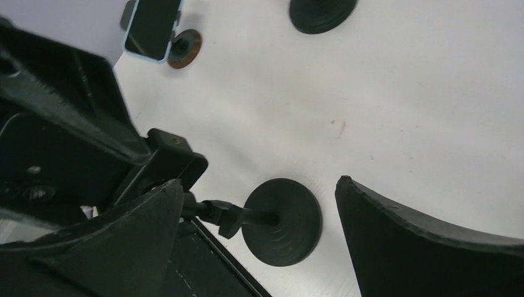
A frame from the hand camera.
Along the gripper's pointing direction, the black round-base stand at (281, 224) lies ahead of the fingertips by 6.4 cm.
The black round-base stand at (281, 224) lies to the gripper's right.
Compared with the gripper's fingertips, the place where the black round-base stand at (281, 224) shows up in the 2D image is lower.
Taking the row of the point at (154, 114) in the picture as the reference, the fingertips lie below it.
